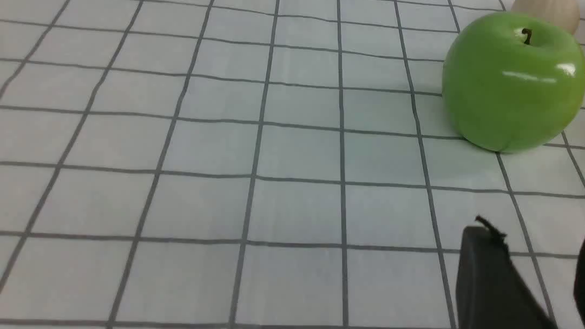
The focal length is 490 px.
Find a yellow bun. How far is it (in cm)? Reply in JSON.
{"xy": [544, 2], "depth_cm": 37.2}
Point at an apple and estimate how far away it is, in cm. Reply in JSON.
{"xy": [516, 64], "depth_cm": 25.2}
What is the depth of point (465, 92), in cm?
26.9
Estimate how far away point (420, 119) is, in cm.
30.8
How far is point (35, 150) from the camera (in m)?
0.252
